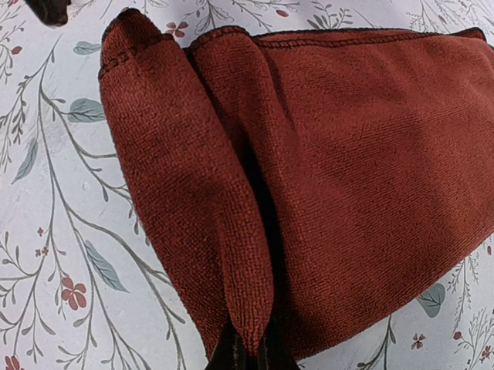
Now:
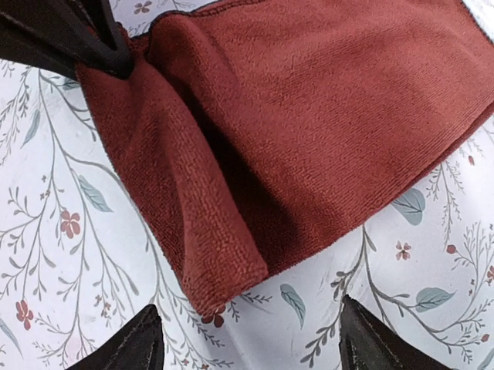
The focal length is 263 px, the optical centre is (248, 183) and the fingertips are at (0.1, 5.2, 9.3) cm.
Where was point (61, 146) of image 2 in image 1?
[62, 196]
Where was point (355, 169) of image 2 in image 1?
[395, 261]
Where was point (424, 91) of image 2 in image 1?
[467, 185]
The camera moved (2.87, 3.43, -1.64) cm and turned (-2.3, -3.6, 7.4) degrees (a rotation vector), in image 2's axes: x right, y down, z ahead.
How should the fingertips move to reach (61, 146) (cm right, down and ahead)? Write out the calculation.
Same point in image 1: (62, 196)
Lens distortion: too large to triangulate
Depth: about 12.5 cm
Right of the camera: about -10.8 cm
Down from the camera: about -2.2 cm
Offset = (right, down, depth) - fingertips = (-10.8, -2.2, 12.5) - (0.1, 5.2, 9.3) = (-10.9, -7.4, 3.2) cm
Is that point where the fingertips would close? no
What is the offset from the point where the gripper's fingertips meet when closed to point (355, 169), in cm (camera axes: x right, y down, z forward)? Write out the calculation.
Same point in image 1: (395, 261)
Lens distortion: too large to triangulate
Depth: about 12.0 cm
Right of the camera: about 5.2 cm
Down from the camera: about -0.7 cm
Offset = (right, down, depth) - fingertips = (5.2, -0.7, 12.0) - (0.1, 5.2, 9.3) = (5.1, -5.9, 2.7) cm
Is that point where the fingertips would close? no
